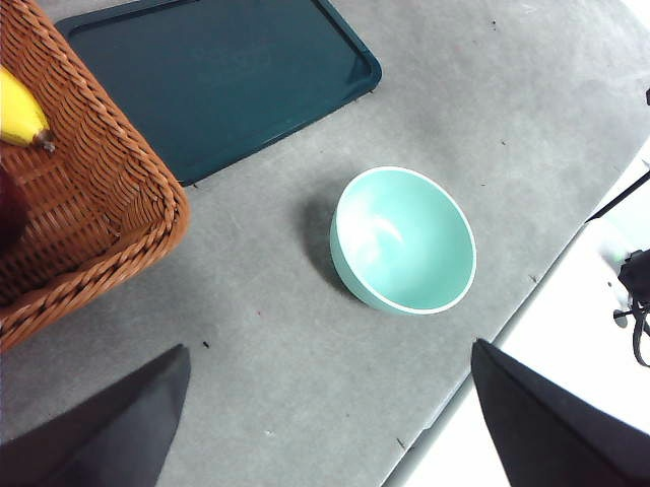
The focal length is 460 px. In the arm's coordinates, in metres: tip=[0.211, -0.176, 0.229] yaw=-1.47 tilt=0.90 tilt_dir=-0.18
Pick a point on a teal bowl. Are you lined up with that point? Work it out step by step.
Teal bowl: at (402, 246)
Where the gripper would land if it went straight down: (228, 437)
Error right in the picture ≈ 0.134 m
Error up in the picture ≈ 0.157 m
Picture right, in the arm's axes = (cos(yaw), sin(yaw)) = (cos(-1.47), sin(-1.47)) = (0.101, -0.995)
Picture up, in the arm's axes = (-sin(yaw), cos(yaw)) = (0.995, 0.101)
Move = error right × picture right + error up × picture up = 0.134 × (0.101, -0.995) + 0.157 × (0.995, 0.101) = (0.170, -0.117) m
Goal = tip + move = (0.211, -0.176) + (0.170, -0.117) = (0.381, -0.293) m
Length of the move = √(0.170² + (-0.117)²) = 0.206 m
Lined up (within 0.02 m)? 0.206 ≥ 0.02, so no
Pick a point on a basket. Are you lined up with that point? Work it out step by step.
Basket: at (109, 210)
Where the gripper would land if it went straight down: (228, 437)
Error right in the picture ≈ -0.097 m
Error up in the picture ≈ 0.135 m
Picture right, in the arm's axes = (cos(yaw), sin(yaw)) = (cos(-1.47), sin(-1.47)) = (0.101, -0.995)
Picture up, in the arm's axes = (-sin(yaw), cos(yaw)) = (0.995, 0.101)
Move = error right × picture right + error up × picture up = -0.097 × (0.101, -0.995) + 0.135 × (0.995, 0.101) = (0.125, 0.110) m
Goal = tip + move = (0.211, -0.176) + (0.125, 0.110) = (0.336, -0.066) m
Length of the move = √(0.125² + 0.110²) = 0.167 m
Lined up (within 0.02 m)? 0.167 ≥ 0.02, so no
